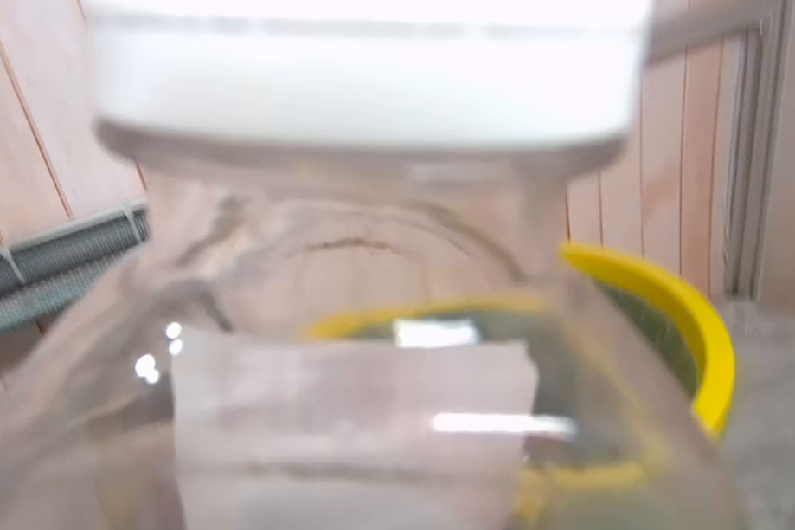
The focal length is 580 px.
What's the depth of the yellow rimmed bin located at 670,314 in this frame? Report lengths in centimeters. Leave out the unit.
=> 35.8
